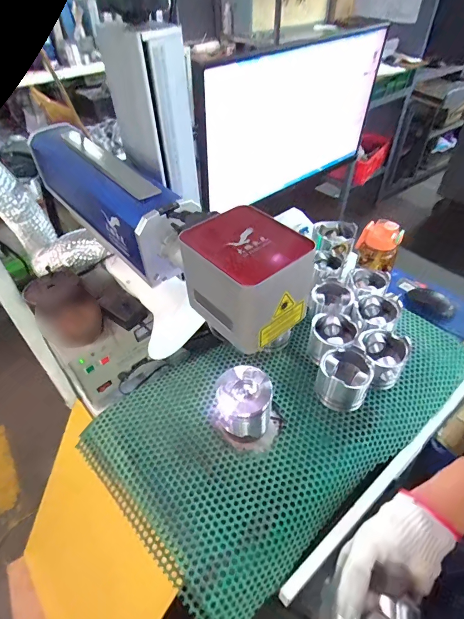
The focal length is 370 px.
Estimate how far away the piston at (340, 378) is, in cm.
68.1
